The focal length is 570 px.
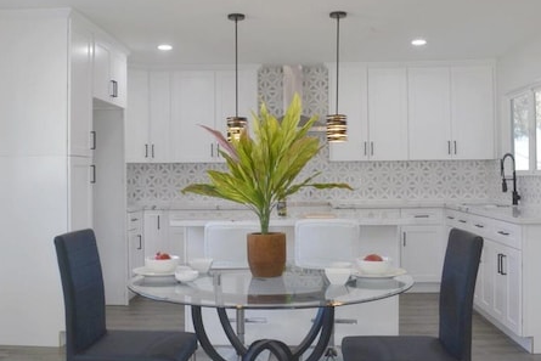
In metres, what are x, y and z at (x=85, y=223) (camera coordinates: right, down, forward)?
(-1.43, 0.33, 4.43)

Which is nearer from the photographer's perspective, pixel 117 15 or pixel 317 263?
pixel 317 263

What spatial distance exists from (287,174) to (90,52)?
8.78ft

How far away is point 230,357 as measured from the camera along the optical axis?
12.2 ft

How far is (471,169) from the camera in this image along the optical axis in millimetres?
6481

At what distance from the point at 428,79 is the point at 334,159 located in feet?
4.37

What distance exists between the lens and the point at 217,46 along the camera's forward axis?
214 inches

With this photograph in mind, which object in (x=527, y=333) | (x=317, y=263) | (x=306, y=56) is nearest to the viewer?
(x=317, y=263)

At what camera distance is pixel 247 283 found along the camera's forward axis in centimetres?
245

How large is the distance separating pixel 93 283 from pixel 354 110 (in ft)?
13.7

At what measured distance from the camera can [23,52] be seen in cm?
416

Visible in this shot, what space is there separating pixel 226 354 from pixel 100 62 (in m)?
2.58

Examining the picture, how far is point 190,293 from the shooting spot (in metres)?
2.28

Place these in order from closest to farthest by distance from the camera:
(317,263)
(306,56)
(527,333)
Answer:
(317,263) < (527,333) < (306,56)

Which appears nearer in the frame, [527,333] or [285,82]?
[527,333]

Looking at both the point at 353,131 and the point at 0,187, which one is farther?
the point at 353,131

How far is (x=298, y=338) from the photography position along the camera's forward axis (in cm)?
395

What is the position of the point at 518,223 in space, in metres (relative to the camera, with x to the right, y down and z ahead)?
(1.70, 0.29, 3.92)

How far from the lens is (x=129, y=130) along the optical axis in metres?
6.28

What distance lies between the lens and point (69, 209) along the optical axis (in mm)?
4149

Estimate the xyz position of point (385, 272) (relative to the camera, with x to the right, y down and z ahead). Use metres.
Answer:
(0.51, 0.41, 2.53)

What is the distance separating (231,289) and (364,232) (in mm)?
2286

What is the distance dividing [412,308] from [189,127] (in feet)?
9.87
